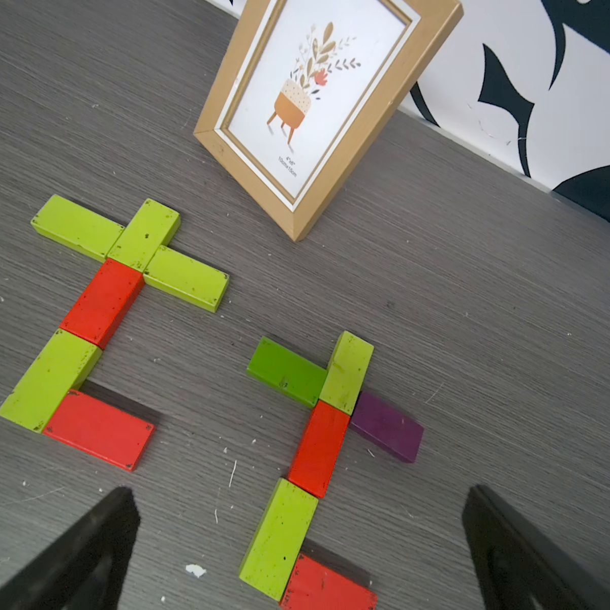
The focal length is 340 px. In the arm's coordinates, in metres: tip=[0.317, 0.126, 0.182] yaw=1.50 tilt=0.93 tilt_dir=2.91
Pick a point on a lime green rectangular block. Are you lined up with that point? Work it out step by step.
Lime green rectangular block: at (275, 545)
Going straight down, the gripper lands at: (258, 490)
Error right in the image ≈ 0.012 m
Error up in the image ≈ -0.030 m
Image right, in the arm's axes = (cos(yaw), sin(yaw)) = (cos(1.50), sin(1.50)) = (0.071, 0.997)
Image up, in the arm's axes = (-sin(yaw), cos(yaw)) = (-0.997, 0.071)
Move = error right · image right + error up · image up = 0.012 · (0.071, 0.997) + (-0.030) · (-0.997, 0.071) = (0.031, 0.010) m
Goal = tip + move = (0.317, 0.126) + (0.031, 0.010) = (0.348, 0.136) m
Distance to move = √(0.031² + 0.010²) = 0.033 m
Lined up (within 0.02 m)? 0.033 ≥ 0.02, so no
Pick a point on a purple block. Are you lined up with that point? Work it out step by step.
Purple block: at (377, 422)
Going straight down, the gripper lands at: (258, 490)
Error right in the image ≈ 0.089 m
Error up in the image ≈ 0.045 m
Image right, in the arm's axes = (cos(yaw), sin(yaw)) = (cos(1.50), sin(1.50)) = (0.071, 0.997)
Image up, in the arm's axes = (-sin(yaw), cos(yaw)) = (-0.997, 0.071)
Move = error right · image right + error up · image up = 0.089 · (0.071, 0.997) + 0.045 · (-0.997, 0.071) = (-0.039, 0.092) m
Goal = tip + move = (0.317, 0.126) + (-0.039, 0.092) = (0.278, 0.218) m
Distance to move = √((-0.039)² + 0.092²) = 0.100 m
Lined up (within 0.02 m)? 0.100 ≥ 0.02, so no
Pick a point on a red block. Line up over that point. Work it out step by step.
Red block: at (92, 426)
Going straight down, the gripper lands at: (258, 490)
Error right in the image ≈ -0.113 m
Error up in the image ≈ 0.034 m
Image right, in the arm's axes = (cos(yaw), sin(yaw)) = (cos(1.50), sin(1.50)) = (0.071, 0.997)
Image up, in the arm's axes = (-sin(yaw), cos(yaw)) = (-0.997, 0.071)
Move = error right · image right + error up · image up = -0.113 · (0.071, 0.997) + 0.034 · (-0.997, 0.071) = (-0.042, -0.110) m
Goal = tip + move = (0.317, 0.126) + (-0.042, -0.110) = (0.275, 0.016) m
Distance to move = √((-0.042)² + (-0.110)²) = 0.118 m
Already lined up (within 0.02 m)? 0.118 ≥ 0.02, so no
